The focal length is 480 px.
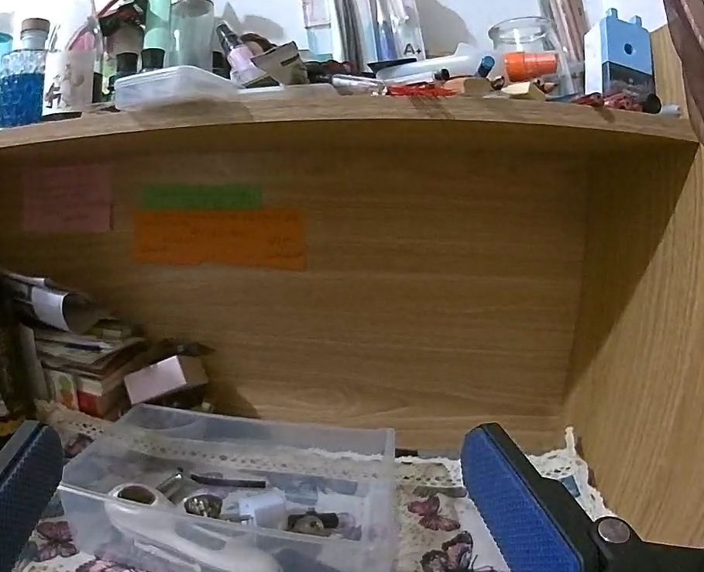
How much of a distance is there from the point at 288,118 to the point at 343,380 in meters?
0.34

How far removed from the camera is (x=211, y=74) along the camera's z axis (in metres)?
0.27

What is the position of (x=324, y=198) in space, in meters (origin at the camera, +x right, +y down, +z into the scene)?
(-0.029, -0.094, 0.508)

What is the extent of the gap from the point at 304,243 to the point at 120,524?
33.8 cm

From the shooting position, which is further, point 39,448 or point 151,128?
point 151,128

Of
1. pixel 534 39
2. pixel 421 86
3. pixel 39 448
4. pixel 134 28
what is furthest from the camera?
pixel 134 28

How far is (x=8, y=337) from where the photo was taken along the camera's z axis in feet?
1.26

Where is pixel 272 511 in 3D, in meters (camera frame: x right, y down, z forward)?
(-0.059, 0.184, 0.357)

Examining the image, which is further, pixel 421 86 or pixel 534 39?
pixel 534 39

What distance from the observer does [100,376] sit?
0.45 metres

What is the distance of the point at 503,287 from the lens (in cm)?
51.5

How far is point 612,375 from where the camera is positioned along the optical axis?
40.5 cm

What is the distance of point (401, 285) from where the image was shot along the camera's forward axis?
1.712 ft

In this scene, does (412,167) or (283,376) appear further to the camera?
(283,376)

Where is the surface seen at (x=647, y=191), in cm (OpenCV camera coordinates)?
(25.9, -8.0, 35.2)

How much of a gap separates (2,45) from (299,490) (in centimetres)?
58.8

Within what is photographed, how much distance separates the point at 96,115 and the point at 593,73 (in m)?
0.40

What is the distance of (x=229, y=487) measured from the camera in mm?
433

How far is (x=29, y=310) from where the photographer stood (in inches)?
16.72

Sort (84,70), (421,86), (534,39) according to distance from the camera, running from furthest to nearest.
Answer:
1. (534,39)
2. (84,70)
3. (421,86)

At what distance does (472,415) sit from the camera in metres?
0.54

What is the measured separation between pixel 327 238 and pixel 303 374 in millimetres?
160

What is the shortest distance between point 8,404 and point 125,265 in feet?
0.73
